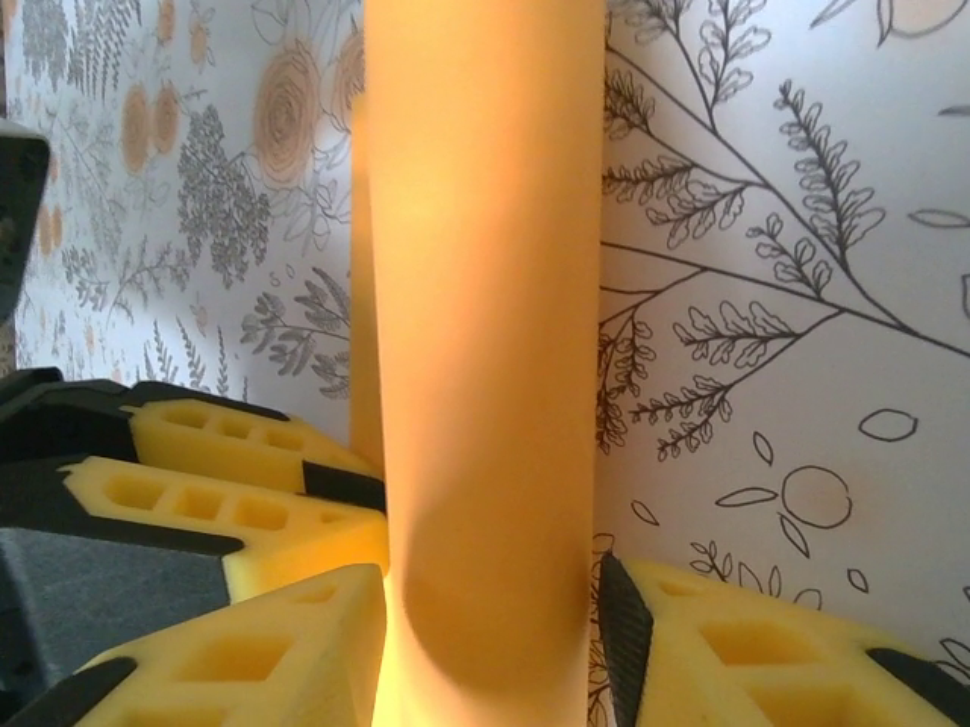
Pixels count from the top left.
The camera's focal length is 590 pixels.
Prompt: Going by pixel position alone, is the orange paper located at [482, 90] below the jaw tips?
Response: no

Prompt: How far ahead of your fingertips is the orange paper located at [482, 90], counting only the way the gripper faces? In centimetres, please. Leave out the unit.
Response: 1.9

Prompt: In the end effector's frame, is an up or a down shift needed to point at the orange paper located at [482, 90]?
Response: up

